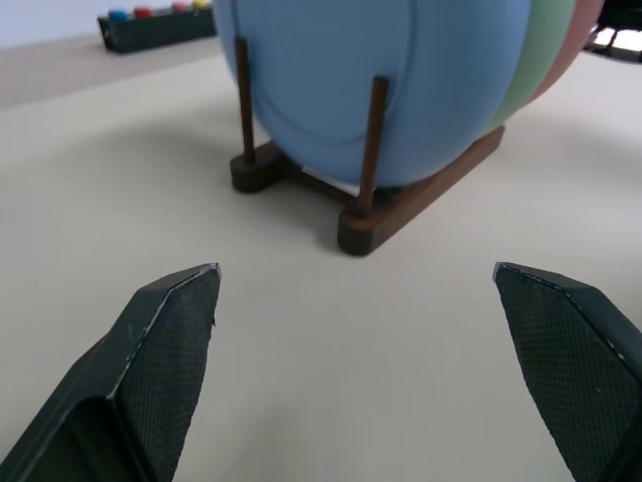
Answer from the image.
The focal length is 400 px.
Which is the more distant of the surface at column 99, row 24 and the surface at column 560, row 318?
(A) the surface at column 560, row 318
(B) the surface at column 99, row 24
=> (B) the surface at column 99, row 24
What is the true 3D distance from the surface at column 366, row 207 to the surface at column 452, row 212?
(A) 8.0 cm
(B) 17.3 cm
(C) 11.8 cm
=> (A) 8.0 cm
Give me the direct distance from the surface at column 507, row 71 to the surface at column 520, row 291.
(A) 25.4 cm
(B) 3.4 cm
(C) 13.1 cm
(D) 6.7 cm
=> (C) 13.1 cm
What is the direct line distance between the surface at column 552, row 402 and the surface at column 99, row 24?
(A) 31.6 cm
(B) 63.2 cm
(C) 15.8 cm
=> (B) 63.2 cm
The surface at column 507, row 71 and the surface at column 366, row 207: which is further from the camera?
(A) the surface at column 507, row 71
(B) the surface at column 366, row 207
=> (B) the surface at column 366, row 207
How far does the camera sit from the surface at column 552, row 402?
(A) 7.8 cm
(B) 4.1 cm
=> (A) 7.8 cm
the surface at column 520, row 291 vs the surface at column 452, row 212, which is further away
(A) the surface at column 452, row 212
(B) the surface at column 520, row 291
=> (A) the surface at column 452, row 212
